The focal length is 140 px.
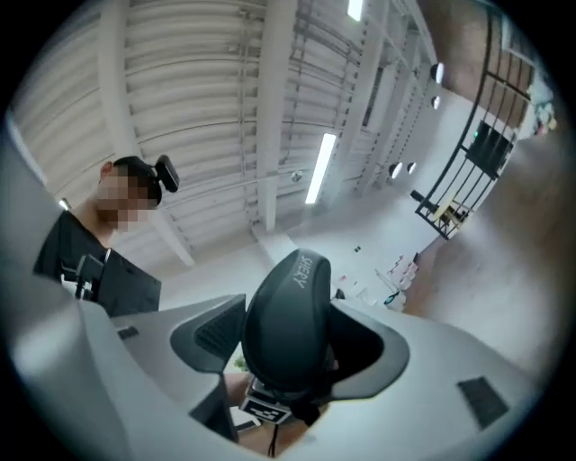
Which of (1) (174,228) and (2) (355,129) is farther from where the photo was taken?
(2) (355,129)

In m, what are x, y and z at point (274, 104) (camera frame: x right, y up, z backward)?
(-0.151, 1.382, -1.205)

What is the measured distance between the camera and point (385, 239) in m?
3.263

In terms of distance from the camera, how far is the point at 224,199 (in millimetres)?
2128

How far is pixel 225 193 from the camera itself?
6.754ft

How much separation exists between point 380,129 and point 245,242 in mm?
5015

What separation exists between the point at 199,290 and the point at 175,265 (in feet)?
2.720

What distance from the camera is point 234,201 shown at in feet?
7.435

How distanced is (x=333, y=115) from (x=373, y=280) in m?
3.419

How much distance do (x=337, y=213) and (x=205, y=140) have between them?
3.538 m

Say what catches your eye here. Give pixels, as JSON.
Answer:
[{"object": "case", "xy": [288, 316]}]

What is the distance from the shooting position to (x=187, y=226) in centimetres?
199.9

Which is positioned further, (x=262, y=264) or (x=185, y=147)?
(x=262, y=264)

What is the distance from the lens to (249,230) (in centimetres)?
297.8

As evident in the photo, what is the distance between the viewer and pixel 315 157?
2.603 m

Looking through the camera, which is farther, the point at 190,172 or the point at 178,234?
the point at 178,234

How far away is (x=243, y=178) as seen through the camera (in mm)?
2059

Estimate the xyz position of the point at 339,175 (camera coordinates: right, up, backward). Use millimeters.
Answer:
(1264, 1280, -3035)
